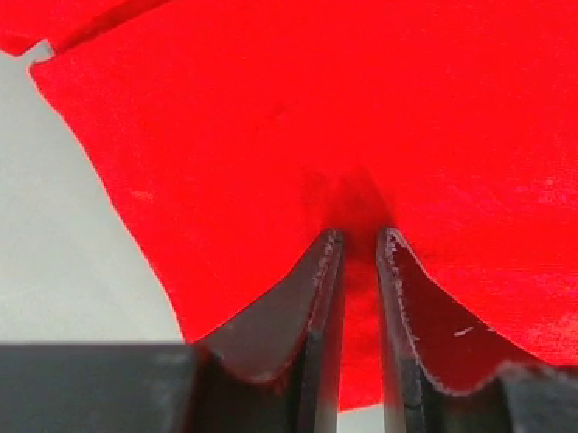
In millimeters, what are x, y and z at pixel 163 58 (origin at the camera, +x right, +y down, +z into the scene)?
(-28, -36, 138)

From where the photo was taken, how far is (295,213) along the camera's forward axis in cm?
15.0

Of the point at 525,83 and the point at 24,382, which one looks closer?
the point at 24,382

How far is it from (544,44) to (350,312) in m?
0.082

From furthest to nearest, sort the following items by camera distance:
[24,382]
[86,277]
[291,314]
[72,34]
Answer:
[86,277] > [72,34] > [291,314] > [24,382]

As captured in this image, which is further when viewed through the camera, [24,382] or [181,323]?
[181,323]

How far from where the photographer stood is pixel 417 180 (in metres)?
0.134

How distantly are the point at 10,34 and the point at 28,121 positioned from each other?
0.132ft

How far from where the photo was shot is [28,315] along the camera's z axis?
0.710ft

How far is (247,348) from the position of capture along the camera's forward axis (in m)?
0.080

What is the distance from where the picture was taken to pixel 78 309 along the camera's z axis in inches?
8.10

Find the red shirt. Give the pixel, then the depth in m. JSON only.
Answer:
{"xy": [549, 25], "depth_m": 0.111}

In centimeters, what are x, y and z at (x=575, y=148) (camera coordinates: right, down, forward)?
(5.9, -1.4, 11.9)

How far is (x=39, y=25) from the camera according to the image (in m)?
0.135

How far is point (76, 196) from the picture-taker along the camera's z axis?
0.591ft

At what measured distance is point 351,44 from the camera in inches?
4.95

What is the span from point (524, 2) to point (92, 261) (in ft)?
0.470

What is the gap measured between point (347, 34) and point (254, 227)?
0.055 meters
